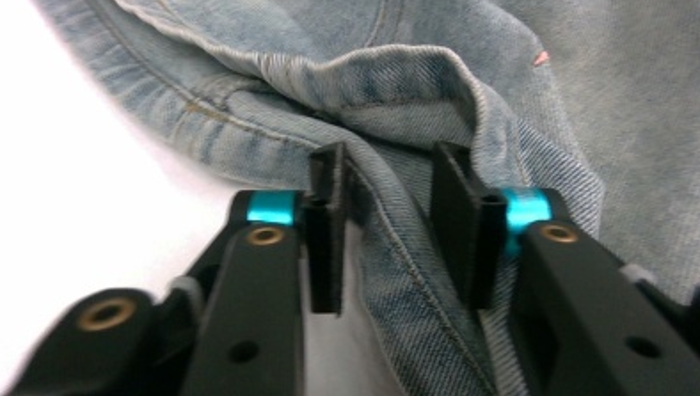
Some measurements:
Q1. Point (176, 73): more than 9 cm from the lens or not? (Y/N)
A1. Y.

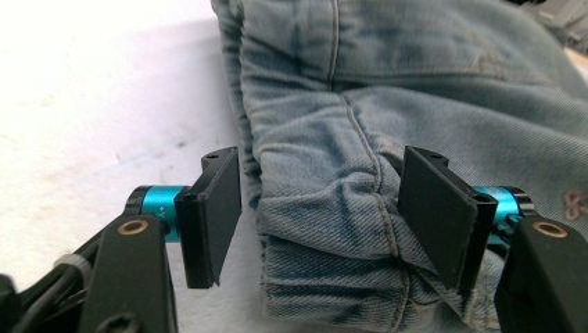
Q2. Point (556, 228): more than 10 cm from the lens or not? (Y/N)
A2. N.

